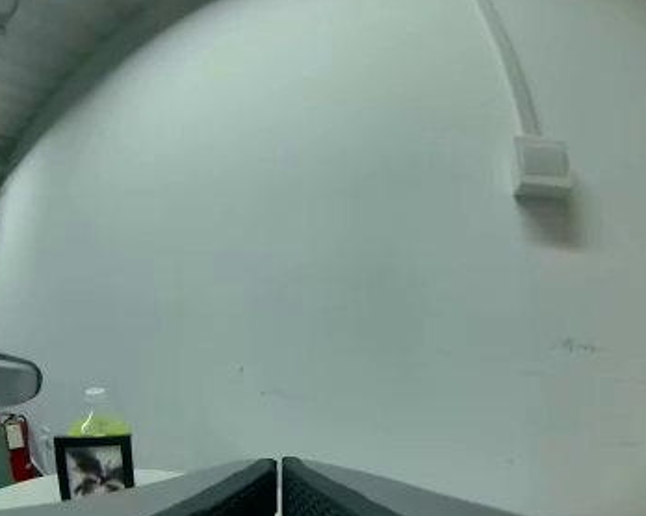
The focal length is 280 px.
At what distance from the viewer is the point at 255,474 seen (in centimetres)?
8.1

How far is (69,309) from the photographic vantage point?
0.833 meters

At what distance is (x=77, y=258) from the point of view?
33.95 inches

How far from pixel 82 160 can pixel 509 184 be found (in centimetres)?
150.1

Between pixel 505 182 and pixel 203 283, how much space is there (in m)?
0.625

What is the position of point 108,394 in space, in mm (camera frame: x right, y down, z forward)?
(-675, 405, 660)

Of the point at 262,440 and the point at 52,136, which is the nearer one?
the point at 262,440

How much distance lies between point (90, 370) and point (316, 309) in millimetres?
859

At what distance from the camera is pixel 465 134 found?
1.594 ft

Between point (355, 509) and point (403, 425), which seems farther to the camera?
point (403, 425)

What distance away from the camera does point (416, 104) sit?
0.527m

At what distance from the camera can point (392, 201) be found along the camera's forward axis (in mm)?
503

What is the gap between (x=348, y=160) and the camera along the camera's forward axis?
548mm

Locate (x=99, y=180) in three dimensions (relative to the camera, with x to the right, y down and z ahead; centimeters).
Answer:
(-83.3, -33.9, 89.6)

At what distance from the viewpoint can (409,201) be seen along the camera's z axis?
493 millimetres

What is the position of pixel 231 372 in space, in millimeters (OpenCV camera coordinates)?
(-191, 236, 534)

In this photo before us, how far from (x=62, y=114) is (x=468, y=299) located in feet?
7.427

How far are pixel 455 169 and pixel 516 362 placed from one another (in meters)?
0.327

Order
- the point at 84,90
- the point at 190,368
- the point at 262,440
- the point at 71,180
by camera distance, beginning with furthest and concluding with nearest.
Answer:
1. the point at 84,90
2. the point at 71,180
3. the point at 190,368
4. the point at 262,440

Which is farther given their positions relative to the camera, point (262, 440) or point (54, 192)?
point (54, 192)

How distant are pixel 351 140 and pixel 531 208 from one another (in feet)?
1.111

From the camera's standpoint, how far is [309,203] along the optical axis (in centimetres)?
55.6

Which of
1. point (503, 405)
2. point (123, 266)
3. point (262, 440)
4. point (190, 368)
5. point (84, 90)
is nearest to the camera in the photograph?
point (503, 405)
